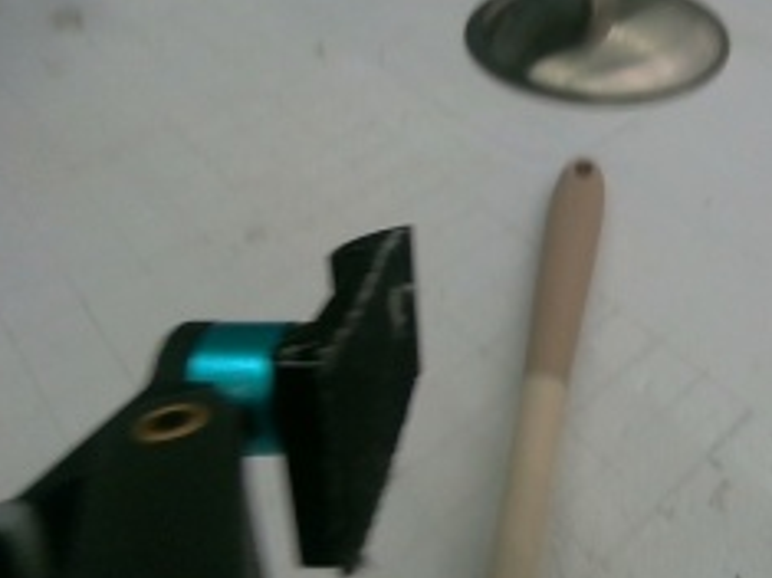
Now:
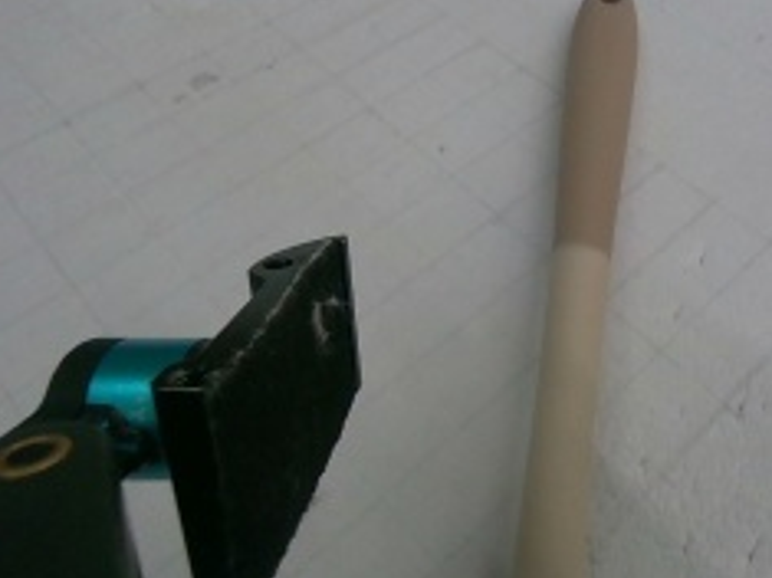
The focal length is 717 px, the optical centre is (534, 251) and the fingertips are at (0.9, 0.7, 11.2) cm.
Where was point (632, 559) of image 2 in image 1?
out of view
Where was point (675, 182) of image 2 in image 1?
[627, 323]
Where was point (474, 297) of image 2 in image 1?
[459, 414]
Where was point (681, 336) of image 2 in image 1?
[625, 451]
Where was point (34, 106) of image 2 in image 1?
[123, 256]
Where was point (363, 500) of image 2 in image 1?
out of view
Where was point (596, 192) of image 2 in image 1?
[560, 331]
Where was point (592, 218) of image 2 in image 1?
[557, 350]
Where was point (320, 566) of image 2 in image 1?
out of view
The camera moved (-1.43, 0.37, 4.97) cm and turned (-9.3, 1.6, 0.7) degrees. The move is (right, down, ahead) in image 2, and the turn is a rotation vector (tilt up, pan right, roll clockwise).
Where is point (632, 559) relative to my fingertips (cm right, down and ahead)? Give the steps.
In image 1: out of view, so can't triangulate
Estimated depth ~ 14.7 cm
Right of the camera = (x - centre x) * depth / focal length = (632 - 534) * 14.7 / 717 = 2.0 cm
Down from the camera = (y - centre y) * depth / focal length = (559 - 251) * 14.7 / 717 = 6.3 cm
From the fingertips = (right, down, depth) - fingertips = (2.0, 6.3, 14.7) - (0.9, 0.7, 11.2) = (1.1, 5.6, 3.5) cm
Is that point where the fingertips would close? no
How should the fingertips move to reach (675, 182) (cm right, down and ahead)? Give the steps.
In image 1: (627, 323)
Lens distortion: small
Without the rotation = (627, 323) rotated by (9.3, -1.6, -0.7) degrees = (607, 205)
Shift in x = 607 - 675 = -68 px
Pixels from centre = 607 - 534 = 73 px
Depth = (focal length * move right - pixels from centre * move ahead) / shift = (717 * (-1.43) - 73 * 4.97) / (-68) = (-1025.31 - 362.81) / (-68) = -1388.12 / (-68) = 20.4 cm
Right of the camera = (x - centre x) * depth / focal length = (675 - 534) * 20.4 / 717 = 4.0 cm
Down from the camera = (y - centre y) * depth / focal length = (182 - 251) * 20.4 / 717 = -2.0 cm
From the fingertips = (right, down, depth) - fingertips = (4.0, -2.0, 20.4) - (0.9, 0.7, 11.2) = (3.1, -2.7, 9.2) cm
Is that point where the fingertips would close? no
